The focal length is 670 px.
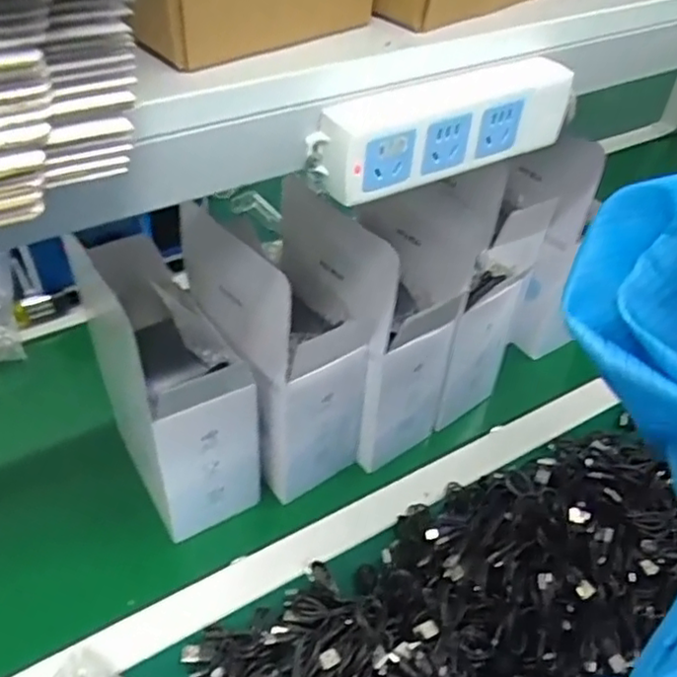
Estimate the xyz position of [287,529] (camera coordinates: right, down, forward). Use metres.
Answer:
(-0.054, 0.202, 0.705)

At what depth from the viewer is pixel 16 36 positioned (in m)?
0.230

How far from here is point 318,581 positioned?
60.2cm

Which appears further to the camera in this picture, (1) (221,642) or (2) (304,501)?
(2) (304,501)

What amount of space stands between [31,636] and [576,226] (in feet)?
2.336

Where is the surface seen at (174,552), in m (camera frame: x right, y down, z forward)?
(-0.167, 0.217, 0.677)

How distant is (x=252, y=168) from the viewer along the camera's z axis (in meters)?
0.379

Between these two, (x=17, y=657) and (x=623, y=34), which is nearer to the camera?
(x=623, y=34)

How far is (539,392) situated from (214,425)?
43.1cm

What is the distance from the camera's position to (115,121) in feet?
0.866

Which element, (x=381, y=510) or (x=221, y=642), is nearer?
(x=221, y=642)

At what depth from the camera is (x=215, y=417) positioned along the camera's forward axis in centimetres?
57.0

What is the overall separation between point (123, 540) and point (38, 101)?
53.3 cm

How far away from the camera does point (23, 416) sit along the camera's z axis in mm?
902

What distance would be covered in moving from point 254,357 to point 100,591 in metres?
0.288

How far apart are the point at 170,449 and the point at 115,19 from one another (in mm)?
383

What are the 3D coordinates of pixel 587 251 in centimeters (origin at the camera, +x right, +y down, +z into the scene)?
(12.1, -4.2, 32.4)

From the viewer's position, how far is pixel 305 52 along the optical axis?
1.294 feet

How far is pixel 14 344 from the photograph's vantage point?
0.817 m

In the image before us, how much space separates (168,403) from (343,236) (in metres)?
0.205

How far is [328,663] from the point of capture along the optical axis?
52.7 centimetres

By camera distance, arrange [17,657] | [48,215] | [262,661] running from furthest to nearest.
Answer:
1. [17,657]
2. [262,661]
3. [48,215]

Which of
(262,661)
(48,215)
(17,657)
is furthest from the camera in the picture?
(17,657)
